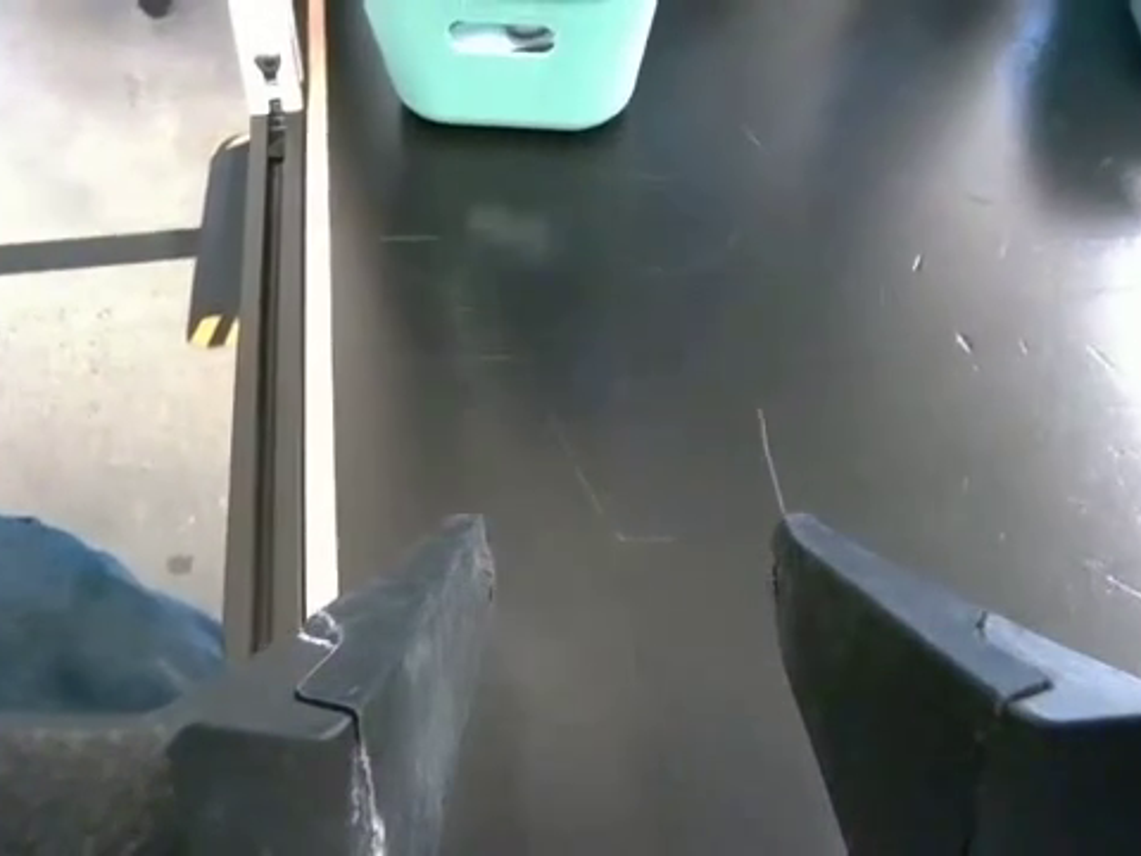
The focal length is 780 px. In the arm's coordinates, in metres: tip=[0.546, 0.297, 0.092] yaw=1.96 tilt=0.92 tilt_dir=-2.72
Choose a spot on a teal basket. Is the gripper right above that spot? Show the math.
Teal basket: pixel (528, 63)
Going straight down, the gripper lands at: (632, 704)
Offset right in the image ≈ -0.028 m
Offset up in the image ≈ 0.193 m
Image right, in the arm's axes = (cos(yaw), sin(yaw)) = (cos(1.96), sin(1.96)) = (-0.379, 0.925)
Image up, in the arm's axes = (-sin(yaw), cos(yaw)) = (-0.925, -0.379)
Move = offset right × image right + offset up × image up = -0.028 × (-0.379, 0.925) + 0.193 × (-0.925, -0.379) = (-0.168, -0.099) m
New position = tip + move = (0.546, 0.297) + (-0.168, -0.099) = (0.378, 0.198) m
Distance to move = √((-0.168)² + (-0.099)²) = 0.195 m
Lined up (within 0.02 m)? 0.195 ≥ 0.02, so no
